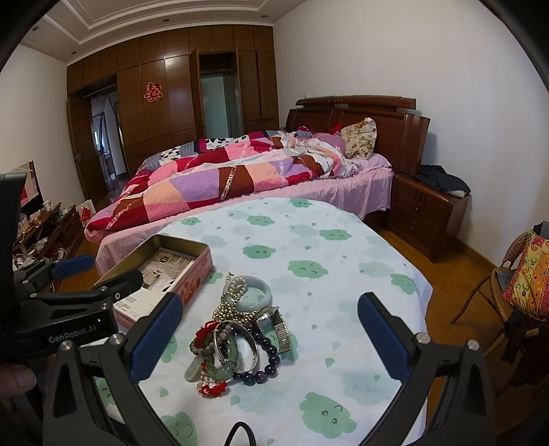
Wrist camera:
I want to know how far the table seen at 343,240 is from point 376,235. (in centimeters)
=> About 7.9 cm.
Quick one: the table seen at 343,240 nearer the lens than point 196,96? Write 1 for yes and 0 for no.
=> 1
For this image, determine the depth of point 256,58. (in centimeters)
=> 258.3 cm.
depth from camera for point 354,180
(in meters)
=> About 1.229 m from the camera.
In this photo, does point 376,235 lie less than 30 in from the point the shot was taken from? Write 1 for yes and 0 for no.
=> 1
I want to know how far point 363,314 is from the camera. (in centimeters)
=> 9.7 cm or so.
